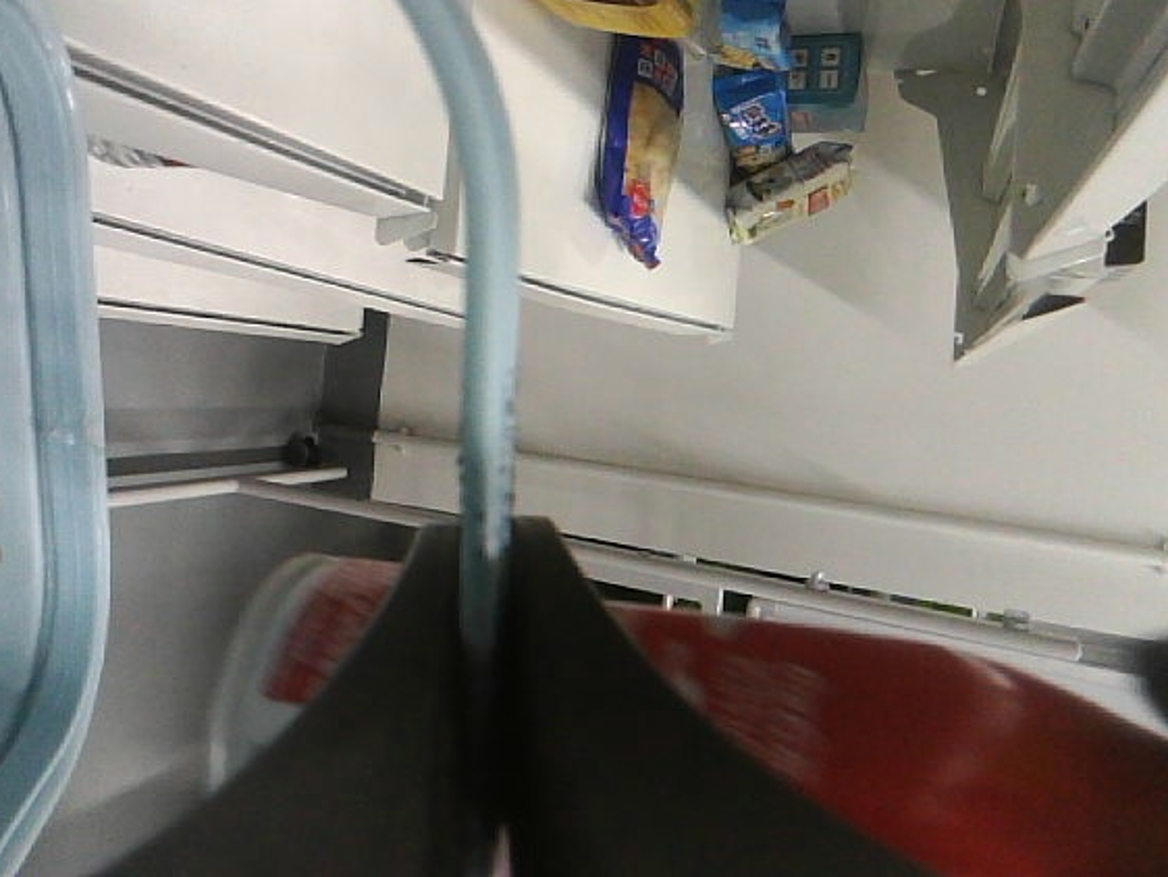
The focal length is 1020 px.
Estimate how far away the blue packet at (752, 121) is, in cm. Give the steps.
Physical size ~ 7.4 cm
Opposite edges: (721, 123), (786, 119)
Apparent size = sqrt((786 - 721)**2 + (123 - 119)**2) = 65 px
Depth = focal length * physical size / apparent size = 1020 * 7.4 / 65 = 116.1 cm
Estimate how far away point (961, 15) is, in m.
1.10
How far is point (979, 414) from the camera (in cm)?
137.3
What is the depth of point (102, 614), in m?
0.29
